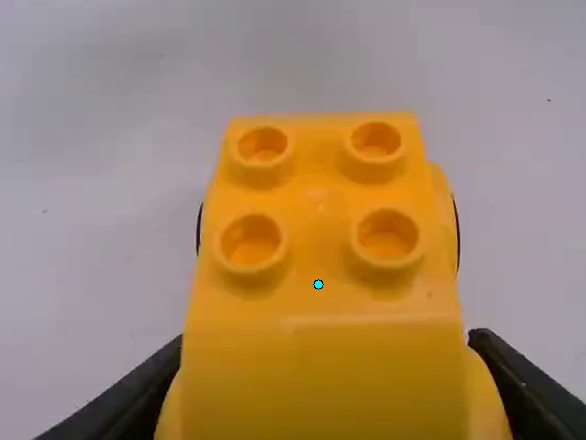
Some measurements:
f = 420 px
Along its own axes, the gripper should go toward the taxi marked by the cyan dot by 2 millimeters to the left and 40 millimeters up.
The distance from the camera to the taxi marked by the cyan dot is 53 millimeters.
